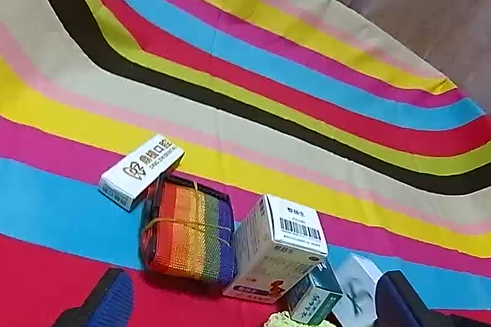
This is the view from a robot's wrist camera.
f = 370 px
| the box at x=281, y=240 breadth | 5.9 cm |
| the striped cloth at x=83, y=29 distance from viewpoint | 34.1 cm |
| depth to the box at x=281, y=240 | 20.1 cm |
